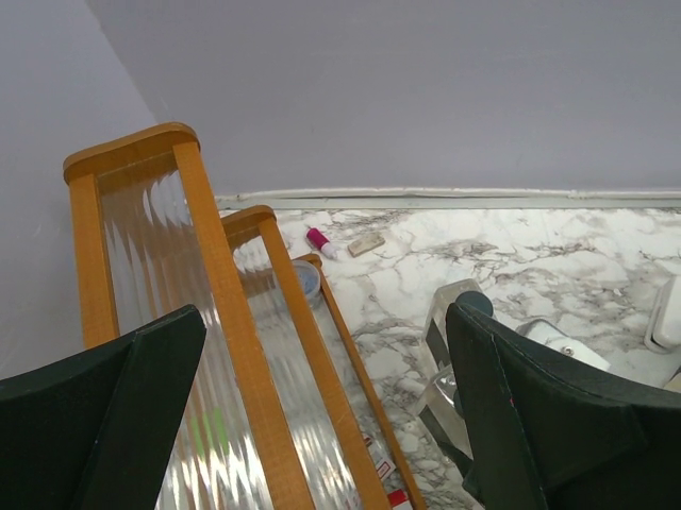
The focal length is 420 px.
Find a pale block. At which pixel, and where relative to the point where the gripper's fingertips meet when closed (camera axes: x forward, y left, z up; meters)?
(365, 244), offset (0.482, -0.039, 0.042)

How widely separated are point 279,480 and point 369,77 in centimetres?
45.7

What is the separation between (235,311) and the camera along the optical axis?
26.7cm

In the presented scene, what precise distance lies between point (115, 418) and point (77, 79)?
0.452m

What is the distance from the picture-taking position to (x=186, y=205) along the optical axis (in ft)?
1.071

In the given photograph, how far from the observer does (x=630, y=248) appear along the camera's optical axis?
609 mm

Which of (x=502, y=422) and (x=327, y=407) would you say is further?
(x=327, y=407)

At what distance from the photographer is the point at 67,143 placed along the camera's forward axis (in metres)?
0.402

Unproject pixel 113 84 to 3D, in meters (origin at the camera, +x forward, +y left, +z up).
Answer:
(0.480, 0.269, 0.205)

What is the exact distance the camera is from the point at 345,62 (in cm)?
49.7

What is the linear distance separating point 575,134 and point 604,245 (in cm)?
17.1

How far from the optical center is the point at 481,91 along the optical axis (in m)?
0.526

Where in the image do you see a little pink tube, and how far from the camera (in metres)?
[319,242], 0.623 metres

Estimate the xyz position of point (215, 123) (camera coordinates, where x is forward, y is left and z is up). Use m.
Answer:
(0.585, 0.182, 0.193)

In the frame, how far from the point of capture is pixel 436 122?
0.571 metres

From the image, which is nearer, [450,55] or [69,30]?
[69,30]

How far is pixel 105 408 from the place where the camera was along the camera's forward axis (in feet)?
0.288

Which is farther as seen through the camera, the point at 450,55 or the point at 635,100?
the point at 635,100

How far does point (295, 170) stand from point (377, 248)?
18.1 centimetres
